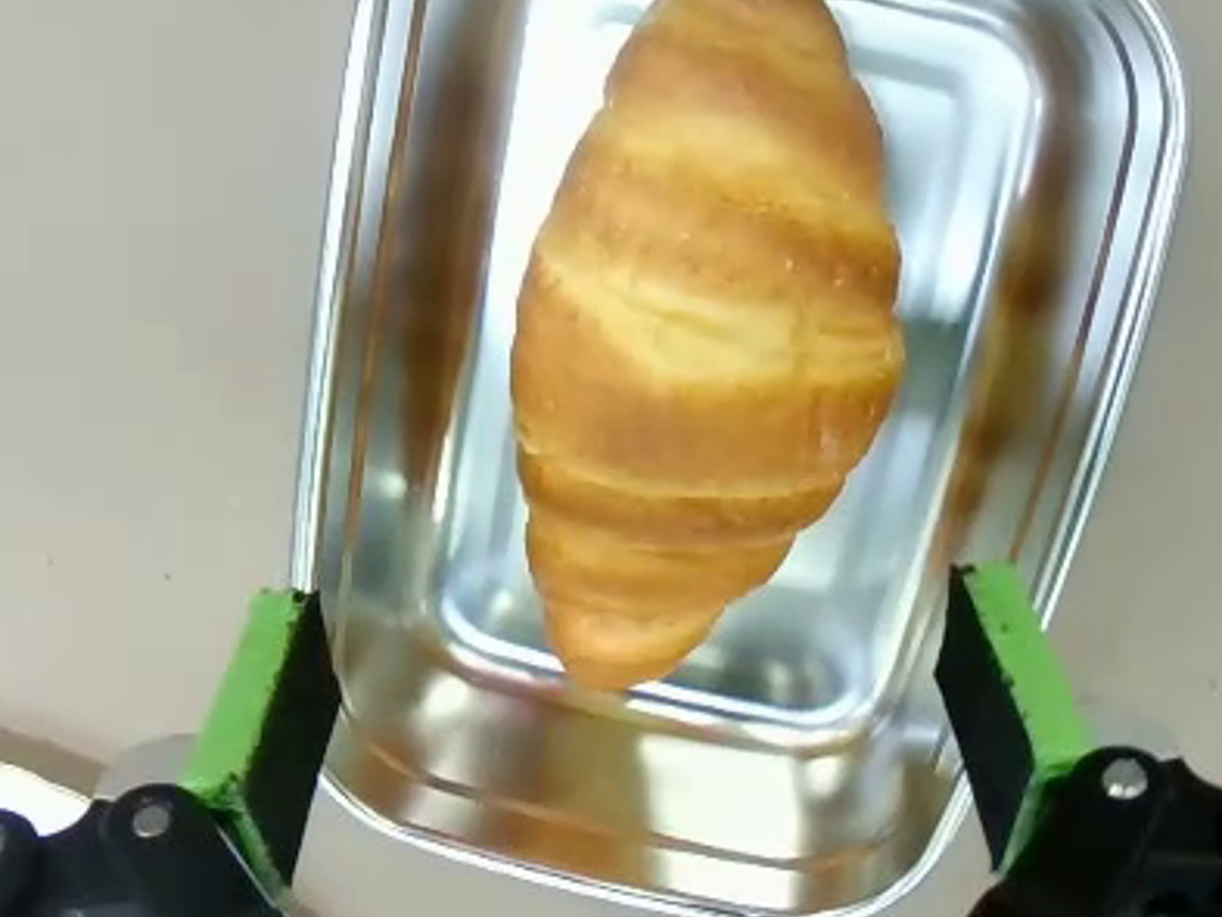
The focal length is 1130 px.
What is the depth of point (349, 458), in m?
0.197
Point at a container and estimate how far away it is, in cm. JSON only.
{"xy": [1096, 73], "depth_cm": 17.2}
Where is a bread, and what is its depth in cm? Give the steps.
Location: (701, 315)
Endpoints: (517, 317), (897, 303)
Size in the image = √((897 - 517)² + (317 - 303)²) = 380 px
Physical size ≈ 6.4 cm
Distance from the camera = focal length × physical size / size in the image = 1130 × 6.4 / 380 = 19.0 cm
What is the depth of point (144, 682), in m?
0.276
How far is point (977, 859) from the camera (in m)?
0.245
